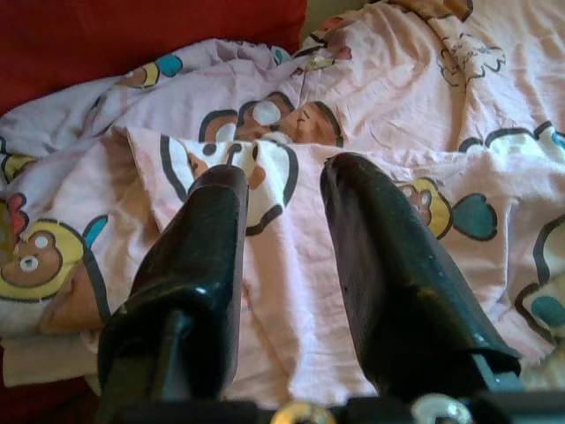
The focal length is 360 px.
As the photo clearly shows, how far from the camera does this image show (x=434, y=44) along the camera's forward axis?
55.8cm

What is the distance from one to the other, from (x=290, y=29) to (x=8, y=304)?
0.59 metres

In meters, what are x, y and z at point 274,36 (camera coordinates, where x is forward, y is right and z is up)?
(0.630, -0.008, 0.311)

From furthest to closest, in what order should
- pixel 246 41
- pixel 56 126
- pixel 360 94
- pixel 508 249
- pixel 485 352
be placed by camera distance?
pixel 246 41, pixel 360 94, pixel 56 126, pixel 508 249, pixel 485 352

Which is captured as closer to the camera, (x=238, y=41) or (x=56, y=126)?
(x=56, y=126)

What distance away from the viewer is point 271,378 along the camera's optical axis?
28.7 centimetres

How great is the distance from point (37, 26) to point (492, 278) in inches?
19.68

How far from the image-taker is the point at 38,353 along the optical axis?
34.2 centimetres

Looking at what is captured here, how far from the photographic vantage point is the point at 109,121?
0.39m

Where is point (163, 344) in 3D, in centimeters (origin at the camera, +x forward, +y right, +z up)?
(6.4, -2.1, -2.5)

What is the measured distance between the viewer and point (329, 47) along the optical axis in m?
0.61

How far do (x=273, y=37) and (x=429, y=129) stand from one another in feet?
1.12

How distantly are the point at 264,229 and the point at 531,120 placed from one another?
0.39 m

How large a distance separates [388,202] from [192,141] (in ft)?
1.08

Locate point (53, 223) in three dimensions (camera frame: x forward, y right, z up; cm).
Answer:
(30.6, -19.8, -1.2)

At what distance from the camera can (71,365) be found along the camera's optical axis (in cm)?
33.8

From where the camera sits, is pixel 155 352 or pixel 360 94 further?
pixel 360 94

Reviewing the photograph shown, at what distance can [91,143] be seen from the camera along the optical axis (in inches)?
14.64

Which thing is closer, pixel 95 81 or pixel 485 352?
pixel 485 352

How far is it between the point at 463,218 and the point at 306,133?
8.20 inches

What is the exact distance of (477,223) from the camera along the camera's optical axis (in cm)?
32.3

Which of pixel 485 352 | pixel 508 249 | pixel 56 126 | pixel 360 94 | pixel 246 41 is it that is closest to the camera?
pixel 485 352

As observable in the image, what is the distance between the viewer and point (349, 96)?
481 mm
